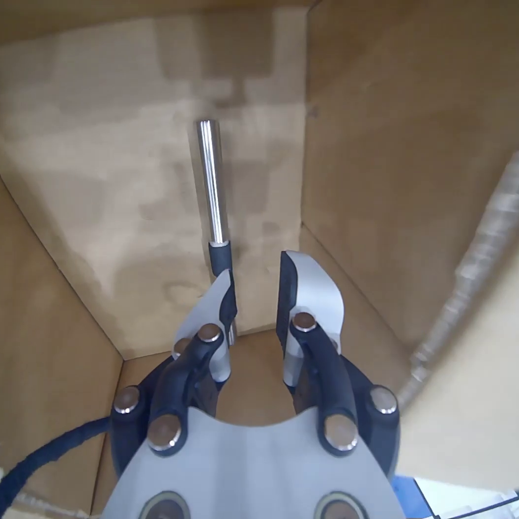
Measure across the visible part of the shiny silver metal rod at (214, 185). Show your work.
Actual size ≈ 8.8 cm
Edge pixels: (206, 120), (222, 243)
Apparent size = √((222 − 206)² + (243 − 120)²) = 124 px
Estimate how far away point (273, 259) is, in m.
0.242
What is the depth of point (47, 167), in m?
0.151
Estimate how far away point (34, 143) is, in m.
0.141
